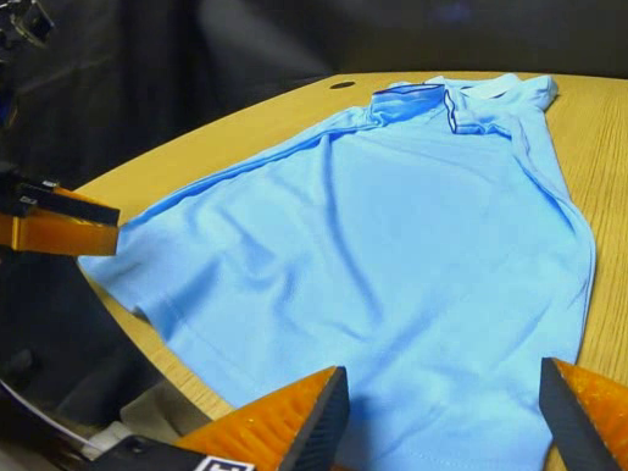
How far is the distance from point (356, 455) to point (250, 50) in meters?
1.080

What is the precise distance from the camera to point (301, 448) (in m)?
0.095

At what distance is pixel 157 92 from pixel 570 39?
977mm

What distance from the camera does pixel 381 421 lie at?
142 millimetres

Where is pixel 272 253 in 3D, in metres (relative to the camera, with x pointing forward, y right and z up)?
(0.274, -0.030, -0.014)

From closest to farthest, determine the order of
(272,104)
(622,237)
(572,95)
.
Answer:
(622,237) → (572,95) → (272,104)

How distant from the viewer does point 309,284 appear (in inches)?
9.17

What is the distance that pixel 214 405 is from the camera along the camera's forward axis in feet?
0.573

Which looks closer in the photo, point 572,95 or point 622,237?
point 622,237

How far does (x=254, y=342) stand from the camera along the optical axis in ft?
0.674

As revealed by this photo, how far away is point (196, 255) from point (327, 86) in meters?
0.615

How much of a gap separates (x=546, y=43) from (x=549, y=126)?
14.12 inches

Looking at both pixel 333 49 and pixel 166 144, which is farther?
pixel 333 49

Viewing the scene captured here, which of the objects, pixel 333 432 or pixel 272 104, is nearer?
pixel 333 432

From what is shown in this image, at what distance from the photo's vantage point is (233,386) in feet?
0.596

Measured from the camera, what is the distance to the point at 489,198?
259mm

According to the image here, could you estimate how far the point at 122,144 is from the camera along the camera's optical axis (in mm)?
890

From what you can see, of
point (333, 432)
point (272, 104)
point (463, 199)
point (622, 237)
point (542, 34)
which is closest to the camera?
point (333, 432)

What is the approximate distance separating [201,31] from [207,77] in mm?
161

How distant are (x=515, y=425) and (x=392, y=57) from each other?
82.9 centimetres

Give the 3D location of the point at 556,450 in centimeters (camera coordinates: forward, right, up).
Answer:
(10.3, 7.9, -9.4)

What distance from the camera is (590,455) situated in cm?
6.7

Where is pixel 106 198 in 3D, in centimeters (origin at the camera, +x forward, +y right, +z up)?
(51.4, -31.3, 5.1)
